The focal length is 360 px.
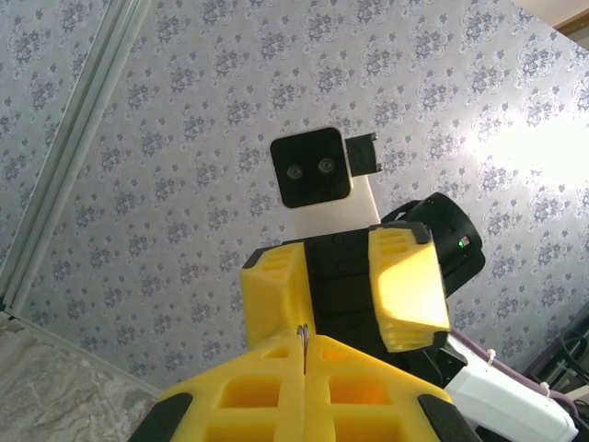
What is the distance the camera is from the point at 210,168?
67.8 centimetres

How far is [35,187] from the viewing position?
66.0 centimetres

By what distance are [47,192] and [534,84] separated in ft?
2.96

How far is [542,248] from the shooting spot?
680mm

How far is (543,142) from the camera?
2.091ft

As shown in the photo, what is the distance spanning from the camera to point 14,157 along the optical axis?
57.9 cm

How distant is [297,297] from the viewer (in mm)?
145

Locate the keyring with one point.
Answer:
(304, 336)

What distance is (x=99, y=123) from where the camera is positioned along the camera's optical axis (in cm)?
66.8

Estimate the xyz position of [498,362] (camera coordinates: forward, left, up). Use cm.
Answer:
(34.8, -19.4, -13.7)

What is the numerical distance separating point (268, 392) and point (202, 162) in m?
0.65

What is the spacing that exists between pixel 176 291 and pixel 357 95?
1.698 feet

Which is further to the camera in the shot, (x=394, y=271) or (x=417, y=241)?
(x=417, y=241)

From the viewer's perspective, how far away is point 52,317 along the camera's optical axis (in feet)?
2.49

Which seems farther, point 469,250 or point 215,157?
point 215,157

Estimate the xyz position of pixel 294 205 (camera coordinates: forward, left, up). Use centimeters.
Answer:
(20.9, 0.3, 0.9)

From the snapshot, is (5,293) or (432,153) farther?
(5,293)

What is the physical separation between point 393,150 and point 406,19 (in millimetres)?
218
